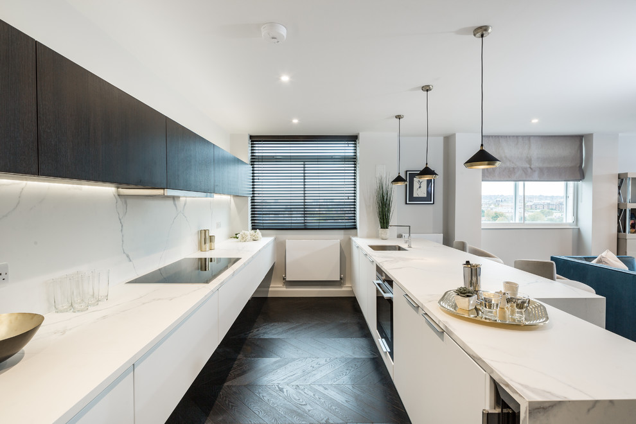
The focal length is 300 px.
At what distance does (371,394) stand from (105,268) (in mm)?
2016

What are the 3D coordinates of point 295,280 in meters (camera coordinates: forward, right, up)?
(4.66, -0.34, -1.06)

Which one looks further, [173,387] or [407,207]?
[407,207]

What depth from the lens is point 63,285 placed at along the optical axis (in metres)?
1.48

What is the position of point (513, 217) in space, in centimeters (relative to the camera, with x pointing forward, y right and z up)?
(502, 325, -9)

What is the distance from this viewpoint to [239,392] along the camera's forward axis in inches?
88.7

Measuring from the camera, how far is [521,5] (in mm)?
1631

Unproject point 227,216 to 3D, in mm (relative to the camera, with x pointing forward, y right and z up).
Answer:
(4387, -1320, -70)

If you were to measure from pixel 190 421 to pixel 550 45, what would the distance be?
345cm

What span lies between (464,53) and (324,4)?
1.14 m

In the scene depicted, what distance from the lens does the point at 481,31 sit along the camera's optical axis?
1840 mm

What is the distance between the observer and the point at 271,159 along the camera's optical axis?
4.74m

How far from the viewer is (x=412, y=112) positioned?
3.52 meters

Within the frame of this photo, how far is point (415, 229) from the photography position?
4.92 m

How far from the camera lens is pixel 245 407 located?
2.09m

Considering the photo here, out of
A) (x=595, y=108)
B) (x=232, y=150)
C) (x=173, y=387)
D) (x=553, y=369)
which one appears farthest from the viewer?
(x=232, y=150)

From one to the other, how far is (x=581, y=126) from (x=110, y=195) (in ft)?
18.3

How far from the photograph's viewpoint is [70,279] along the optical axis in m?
1.47

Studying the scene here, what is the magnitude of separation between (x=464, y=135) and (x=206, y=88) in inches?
146

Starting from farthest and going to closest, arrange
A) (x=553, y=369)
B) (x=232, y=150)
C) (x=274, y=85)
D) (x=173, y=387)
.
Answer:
(x=232, y=150) → (x=274, y=85) → (x=173, y=387) → (x=553, y=369)

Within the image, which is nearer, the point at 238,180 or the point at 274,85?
the point at 274,85

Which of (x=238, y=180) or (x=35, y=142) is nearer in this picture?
(x=35, y=142)

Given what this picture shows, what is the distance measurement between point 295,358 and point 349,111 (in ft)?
8.73
